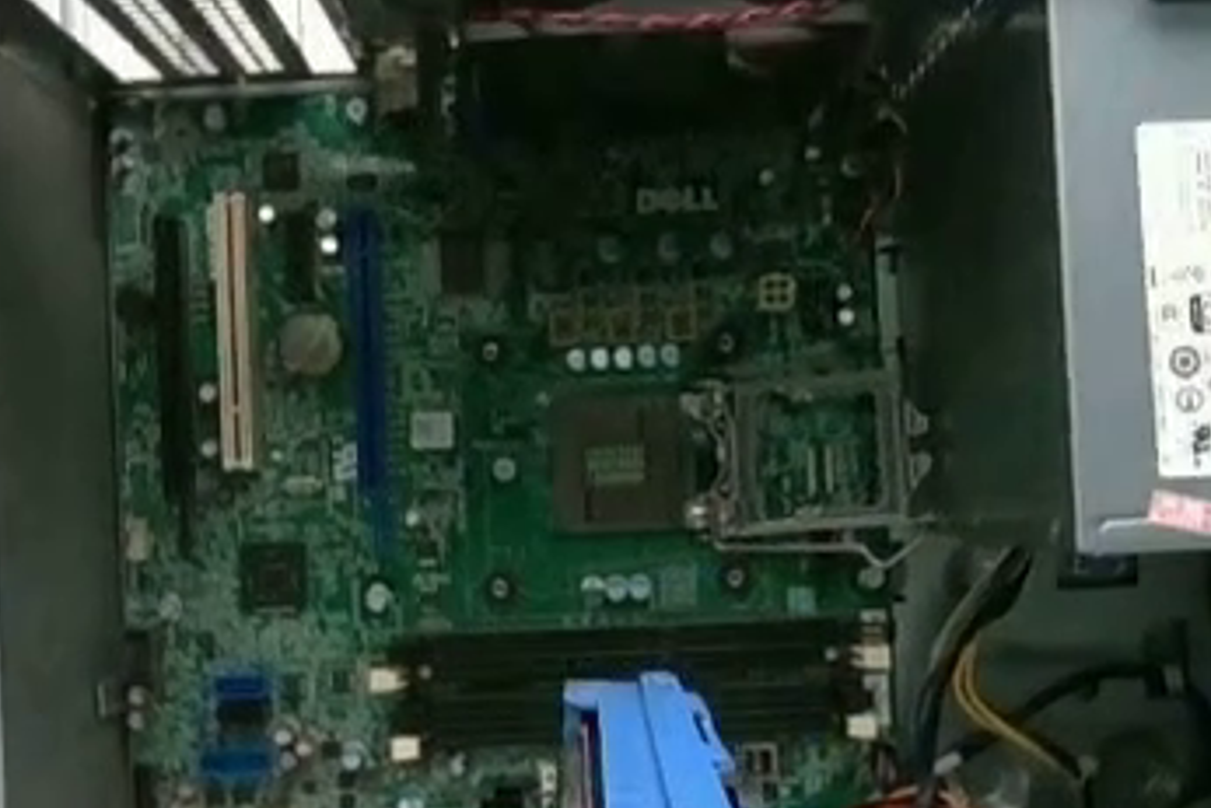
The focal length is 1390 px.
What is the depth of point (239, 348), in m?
0.425
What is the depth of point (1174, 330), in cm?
30.0
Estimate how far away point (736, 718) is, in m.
0.433
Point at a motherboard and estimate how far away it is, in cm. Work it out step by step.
Pixel: (491, 417)
Edge pixels: (121, 482), (908, 457)
Span in the image = sqrt((908 - 121)^2 + (482 - 457)^2) = 787 px
Physical span: about 24.5 cm
Depth = focal length * physical span / span in the image = 1390 * 24.5 / 787 = 43.3 cm
